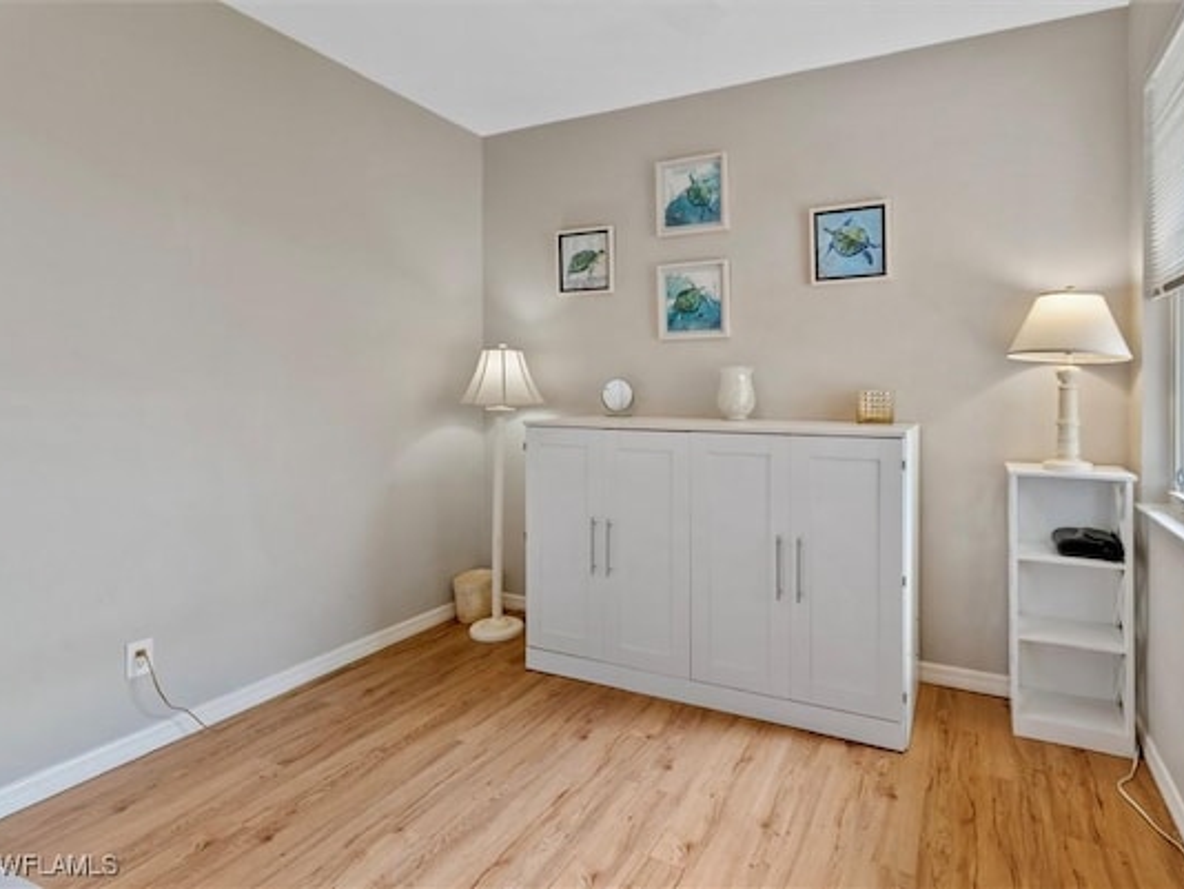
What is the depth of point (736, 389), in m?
2.77
